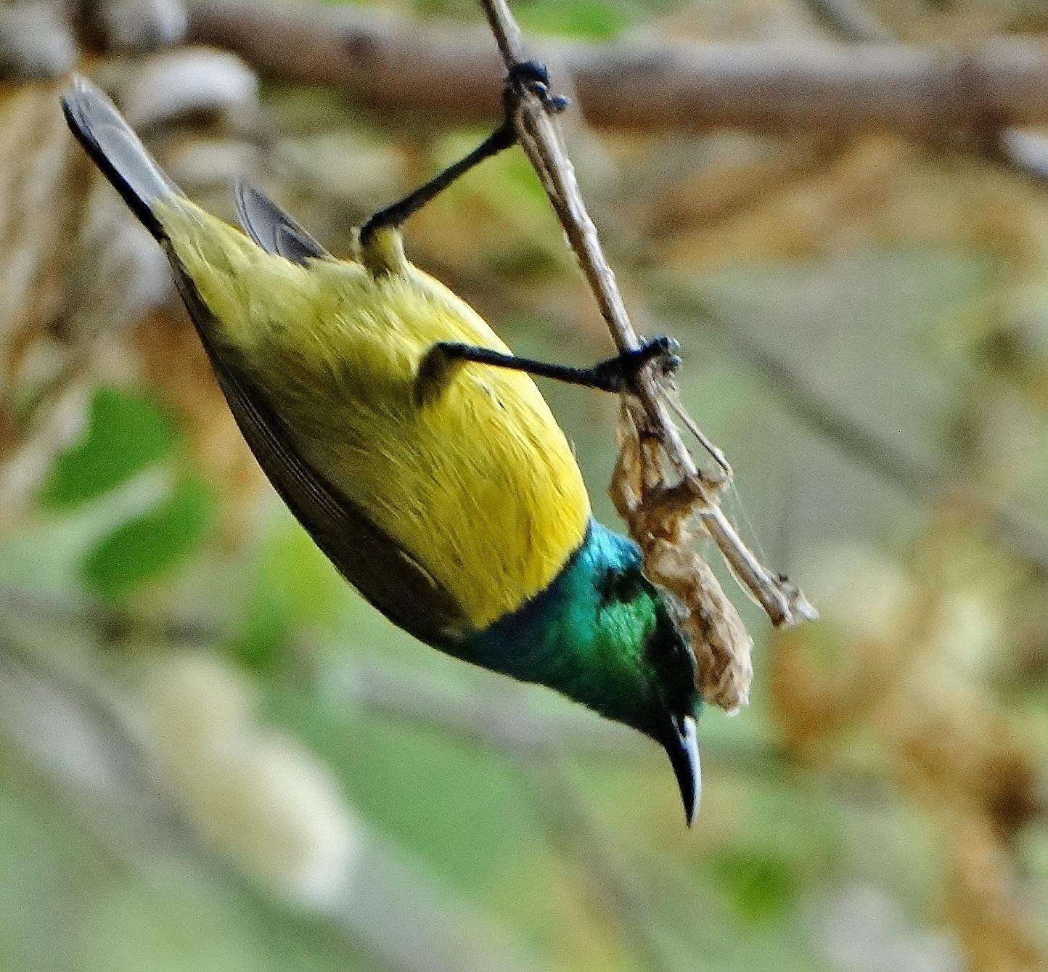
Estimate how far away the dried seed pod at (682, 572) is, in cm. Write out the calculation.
Opposite edges: (622, 397), (751, 686)
True size ≈ 3.0 cm
Size in pixels = sqrt((751 - 622)^2 + (686 - 397)^2) = 316 px
Focal length ≈ 23010 px
Distance = focal length * true size / size in pixels = 23010 * 3.0 / 316 = 218.4 cm
